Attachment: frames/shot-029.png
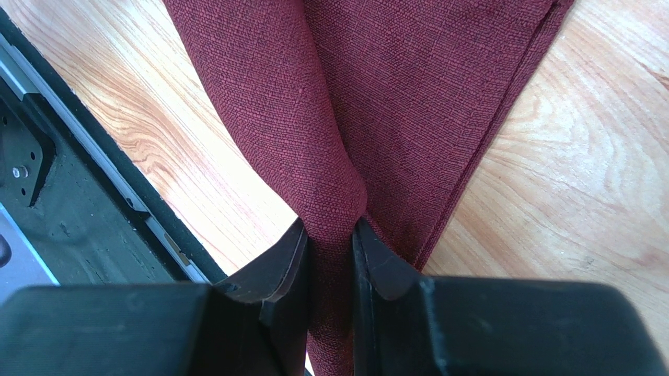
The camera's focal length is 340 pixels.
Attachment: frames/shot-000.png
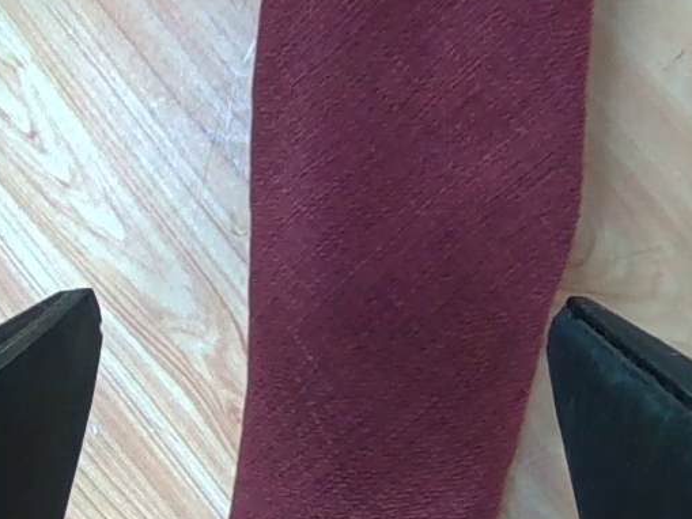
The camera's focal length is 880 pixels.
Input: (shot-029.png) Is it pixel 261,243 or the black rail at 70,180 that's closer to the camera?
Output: The closer one is pixel 261,243.
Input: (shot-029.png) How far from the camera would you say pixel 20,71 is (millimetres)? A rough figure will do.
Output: Depth: 266 millimeters.
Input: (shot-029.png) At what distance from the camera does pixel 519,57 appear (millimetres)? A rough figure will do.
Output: Maybe 115 millimeters.
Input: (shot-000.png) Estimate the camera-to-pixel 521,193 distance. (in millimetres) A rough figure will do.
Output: About 168 millimeters from the camera.
